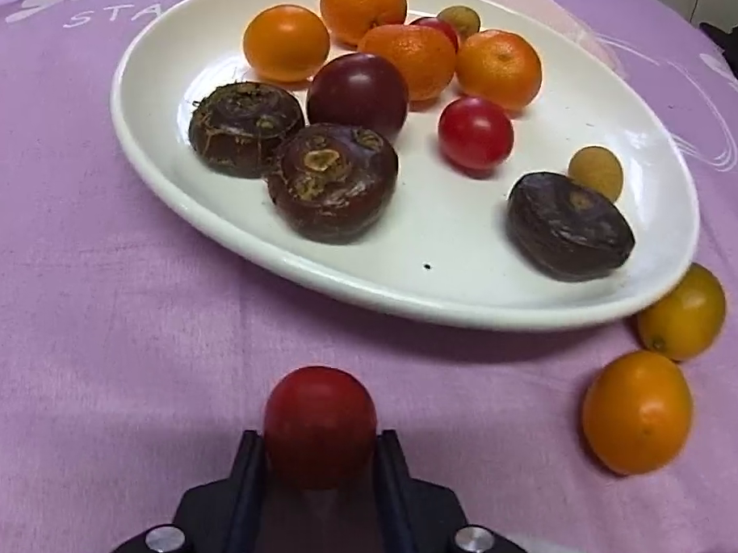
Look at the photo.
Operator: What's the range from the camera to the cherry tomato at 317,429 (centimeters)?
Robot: 11.3 centimeters.
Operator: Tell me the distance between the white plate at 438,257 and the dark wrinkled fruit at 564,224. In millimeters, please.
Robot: 45 millimeters.
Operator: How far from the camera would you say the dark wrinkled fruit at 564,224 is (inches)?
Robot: 5.8 inches.
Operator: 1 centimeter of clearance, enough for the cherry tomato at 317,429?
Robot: No.
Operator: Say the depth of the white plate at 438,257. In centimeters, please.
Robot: 16.2 centimeters.
